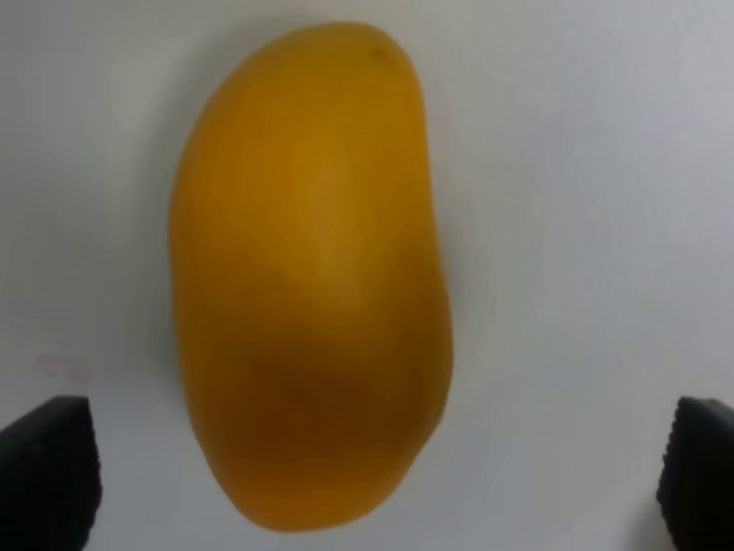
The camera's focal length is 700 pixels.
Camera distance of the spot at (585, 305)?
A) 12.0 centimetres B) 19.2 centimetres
B
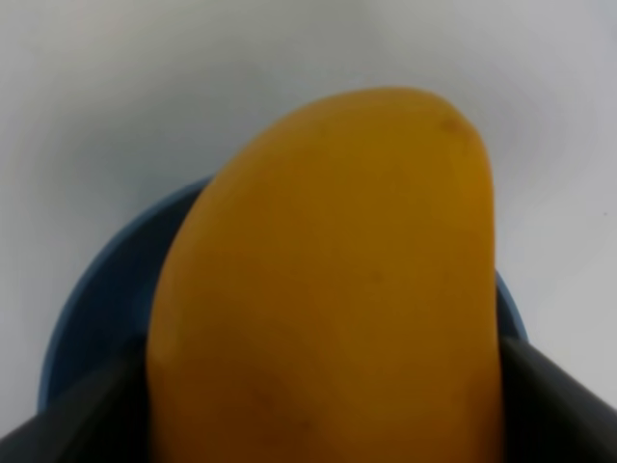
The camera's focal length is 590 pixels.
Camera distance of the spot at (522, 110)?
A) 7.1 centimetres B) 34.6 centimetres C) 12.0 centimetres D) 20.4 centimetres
D
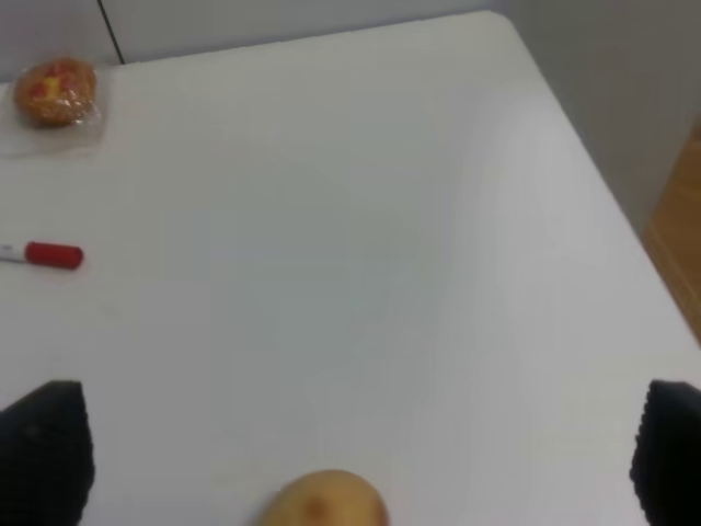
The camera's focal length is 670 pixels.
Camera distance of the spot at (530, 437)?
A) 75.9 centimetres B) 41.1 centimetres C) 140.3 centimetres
B
